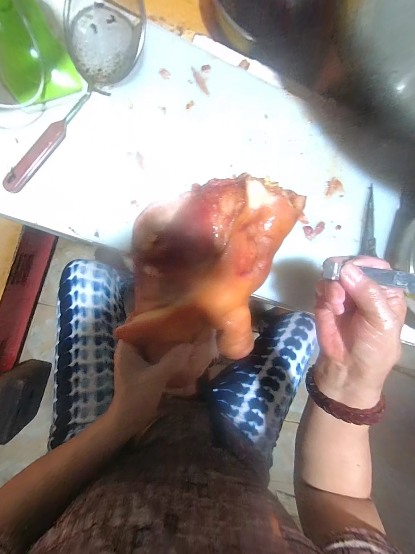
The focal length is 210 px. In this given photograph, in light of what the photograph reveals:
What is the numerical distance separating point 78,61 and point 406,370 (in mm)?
1748

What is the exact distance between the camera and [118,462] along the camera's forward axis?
24.5cm

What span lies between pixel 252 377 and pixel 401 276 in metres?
0.35

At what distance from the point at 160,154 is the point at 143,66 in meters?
0.13

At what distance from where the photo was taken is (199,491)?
0.685 feet

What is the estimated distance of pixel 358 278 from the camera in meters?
0.19

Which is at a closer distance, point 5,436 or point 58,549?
point 58,549

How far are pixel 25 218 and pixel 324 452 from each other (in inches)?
19.95

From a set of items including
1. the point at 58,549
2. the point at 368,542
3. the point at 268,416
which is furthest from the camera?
the point at 268,416

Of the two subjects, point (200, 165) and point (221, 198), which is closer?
point (221, 198)

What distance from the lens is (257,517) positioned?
0.20 m

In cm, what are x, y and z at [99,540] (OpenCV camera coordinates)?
(-8.5, 20.8, 16.3)

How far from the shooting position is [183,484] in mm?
214

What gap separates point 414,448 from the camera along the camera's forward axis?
71.6 cm

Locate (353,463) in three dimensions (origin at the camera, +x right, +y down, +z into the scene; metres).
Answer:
(0.174, 0.222, 0.246)

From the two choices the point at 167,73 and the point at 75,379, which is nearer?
the point at 167,73

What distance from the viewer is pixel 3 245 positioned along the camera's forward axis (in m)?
0.51

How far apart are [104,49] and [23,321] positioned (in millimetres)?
915

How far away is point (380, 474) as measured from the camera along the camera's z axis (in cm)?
78.9

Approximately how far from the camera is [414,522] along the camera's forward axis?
0.68 metres

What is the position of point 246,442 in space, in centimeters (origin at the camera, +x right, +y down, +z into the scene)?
(7.6, 32.0, 39.9)

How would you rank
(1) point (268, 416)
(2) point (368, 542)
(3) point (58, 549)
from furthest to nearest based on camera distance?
(1) point (268, 416) > (2) point (368, 542) > (3) point (58, 549)

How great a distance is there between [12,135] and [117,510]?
1.539 feet
